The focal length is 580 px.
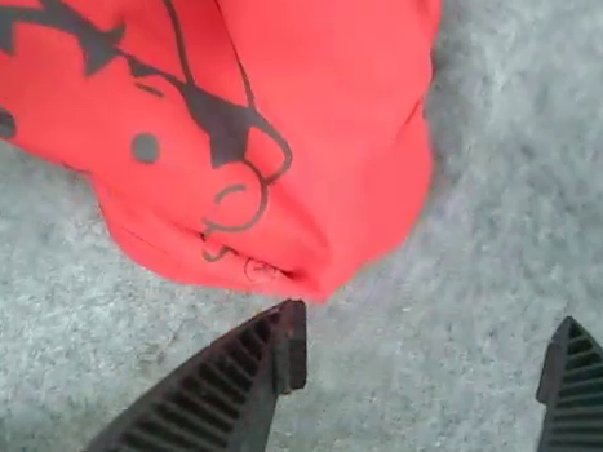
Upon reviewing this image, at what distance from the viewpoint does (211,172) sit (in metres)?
0.180

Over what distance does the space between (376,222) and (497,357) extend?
0.110 m

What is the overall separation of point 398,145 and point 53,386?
18.6cm

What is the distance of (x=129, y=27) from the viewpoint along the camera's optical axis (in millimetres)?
170

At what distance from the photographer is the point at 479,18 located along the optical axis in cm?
22.8

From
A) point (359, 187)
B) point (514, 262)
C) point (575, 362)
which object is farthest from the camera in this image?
point (514, 262)

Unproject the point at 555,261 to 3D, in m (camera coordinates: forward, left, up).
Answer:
(0.251, -0.113, -0.016)

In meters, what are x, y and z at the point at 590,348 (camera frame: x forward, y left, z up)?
(0.107, -0.055, -0.023)

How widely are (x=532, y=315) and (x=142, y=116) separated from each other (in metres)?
0.187

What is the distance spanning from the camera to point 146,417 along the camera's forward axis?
0.302ft

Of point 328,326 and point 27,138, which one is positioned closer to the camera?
point 27,138

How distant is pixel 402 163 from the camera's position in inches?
7.47

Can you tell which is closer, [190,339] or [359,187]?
[359,187]

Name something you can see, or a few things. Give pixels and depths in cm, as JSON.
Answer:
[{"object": "counter", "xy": [593, 107], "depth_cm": 23.6}]

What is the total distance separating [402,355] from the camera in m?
0.261

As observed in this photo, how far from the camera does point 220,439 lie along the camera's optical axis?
0.301 feet

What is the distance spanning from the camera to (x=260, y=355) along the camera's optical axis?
0.115 m

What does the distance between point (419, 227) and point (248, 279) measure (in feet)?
0.273
